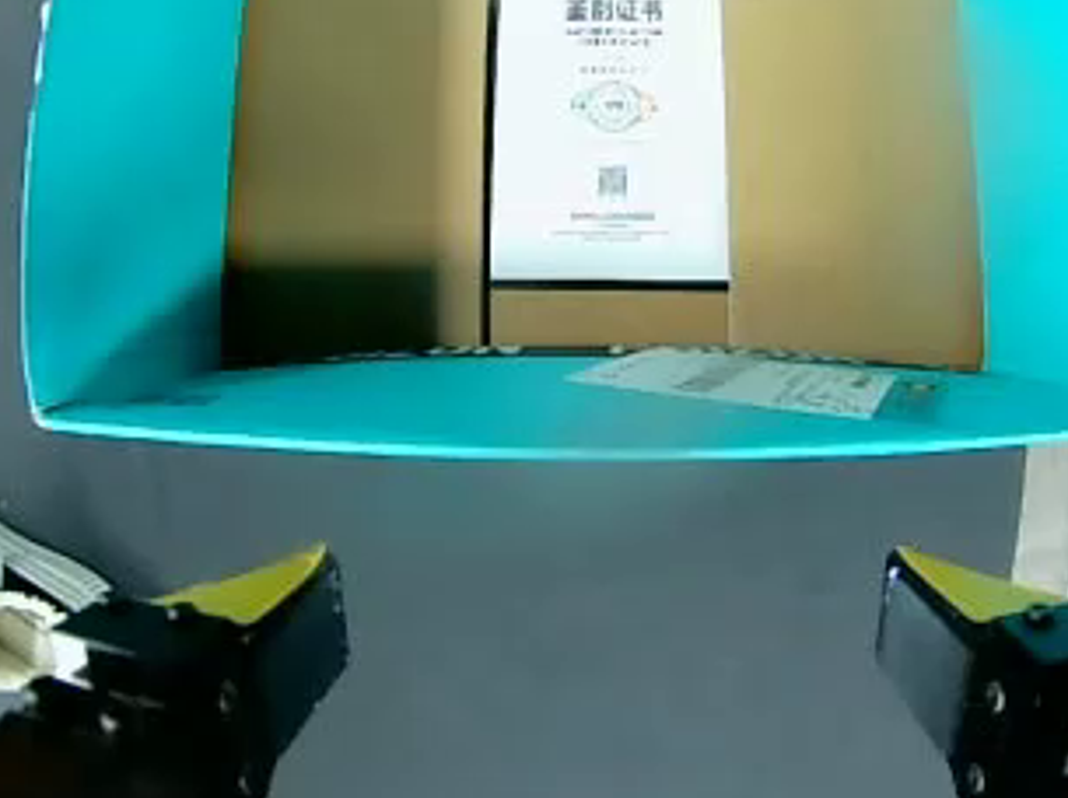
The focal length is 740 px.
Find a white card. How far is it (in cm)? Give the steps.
Location: (607, 155)
Edges: (495, 122), (723, 122)
Apparent span = 723 - 495 = 228 px
Real span ≈ 11.0 cm
Depth = focal length * real span / apparent span = 740 * 11.0 / 228 = 35.7 cm
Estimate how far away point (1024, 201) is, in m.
0.304
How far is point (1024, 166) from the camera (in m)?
0.302
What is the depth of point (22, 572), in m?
0.345
